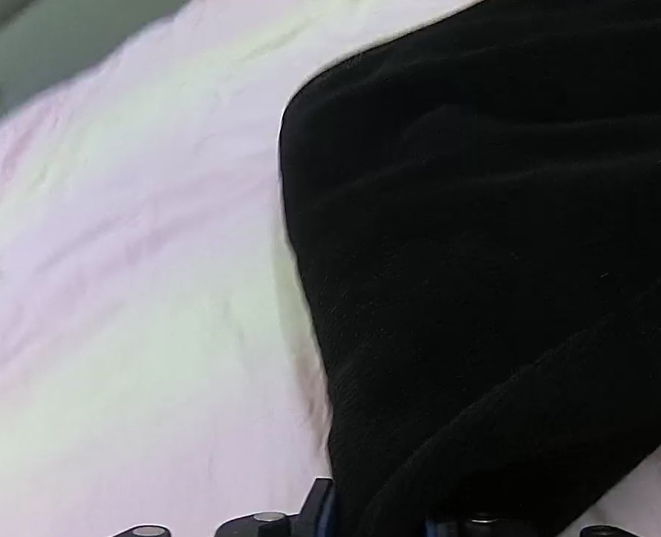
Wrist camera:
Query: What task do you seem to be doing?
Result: I seem to be handling a black cloth, perhaps to fold it or move it.
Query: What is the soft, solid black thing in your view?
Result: A piece of black fabric
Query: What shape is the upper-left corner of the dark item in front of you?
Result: Rounded
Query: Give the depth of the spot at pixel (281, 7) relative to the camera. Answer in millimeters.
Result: Its depth is about 742 millimetres.
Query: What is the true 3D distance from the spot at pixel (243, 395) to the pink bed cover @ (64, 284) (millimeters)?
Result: The distance is about 255 millimetres.
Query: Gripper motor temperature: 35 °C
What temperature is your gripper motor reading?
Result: 35 °C
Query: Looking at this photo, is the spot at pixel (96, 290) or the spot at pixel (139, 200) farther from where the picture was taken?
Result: The spot at pixel (139, 200) sits farther back.
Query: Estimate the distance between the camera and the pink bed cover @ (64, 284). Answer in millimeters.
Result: Its depth is about 424 millimetres.
